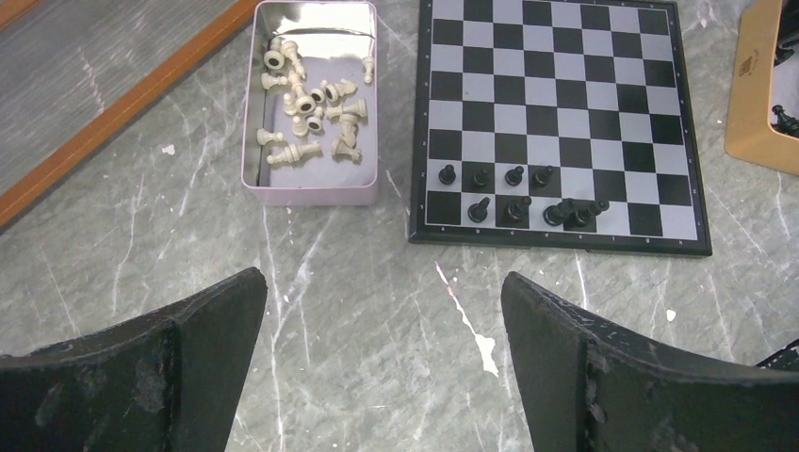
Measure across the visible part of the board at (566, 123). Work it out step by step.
Actual size ≈ 28.0 cm
Opposite edges: (414, 116), (694, 130)
Size in the image = √((694 − 414)² + (130 − 116)²) = 280 px
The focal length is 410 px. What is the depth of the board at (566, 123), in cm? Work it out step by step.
Depth = focal length × actual size ÷ size in the image = 410 × 28.0 ÷ 280 = 41.0 cm
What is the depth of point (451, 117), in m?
0.397
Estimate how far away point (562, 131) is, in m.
0.396
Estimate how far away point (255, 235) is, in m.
0.378
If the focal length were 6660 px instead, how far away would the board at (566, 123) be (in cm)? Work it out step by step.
Depth = focal length × actual size ÷ size in the image = 6660 × 28.0 ÷ 280 = 666.0 cm
